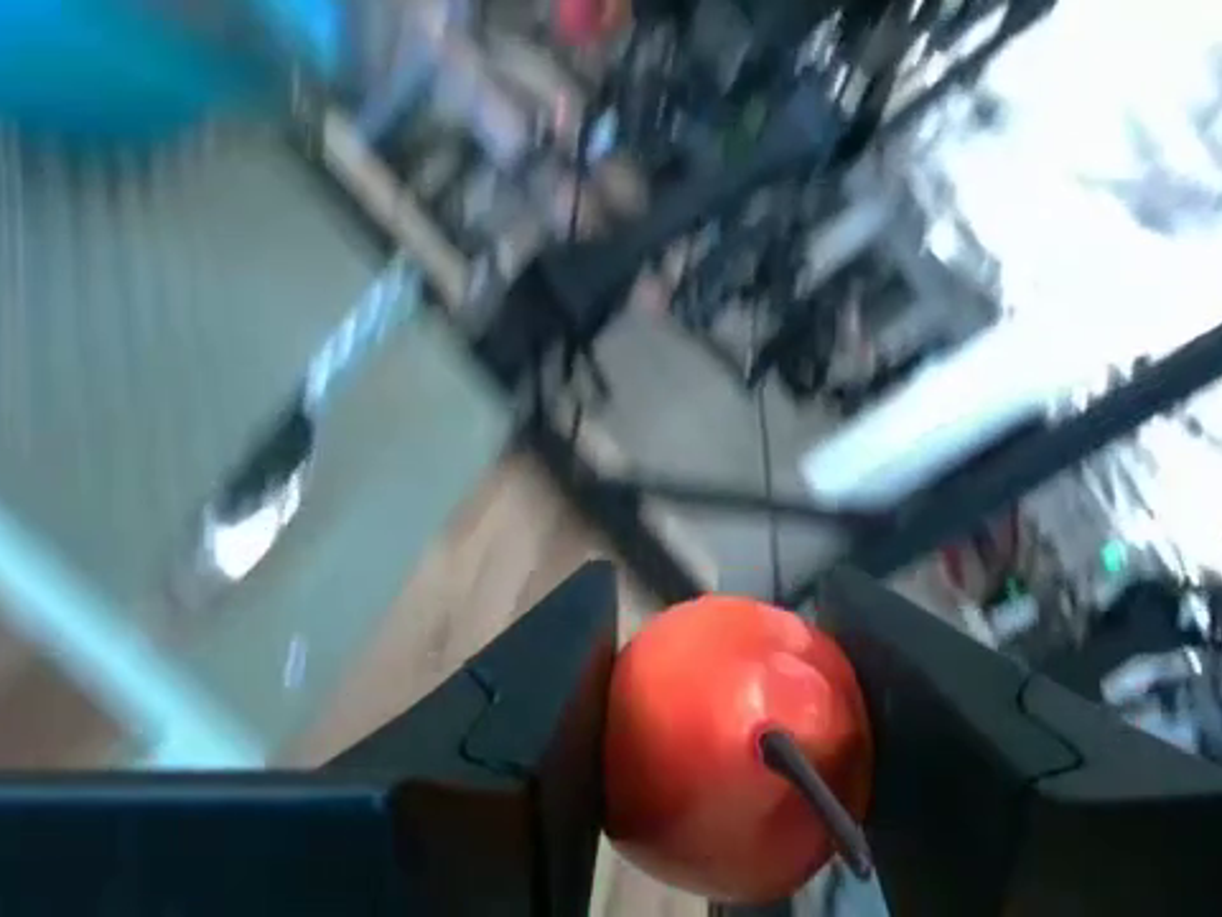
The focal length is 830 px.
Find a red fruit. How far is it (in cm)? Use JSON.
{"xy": [729, 671], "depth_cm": 8.0}
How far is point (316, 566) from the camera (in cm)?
22.6
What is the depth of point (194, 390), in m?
0.230
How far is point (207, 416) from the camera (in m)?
0.227
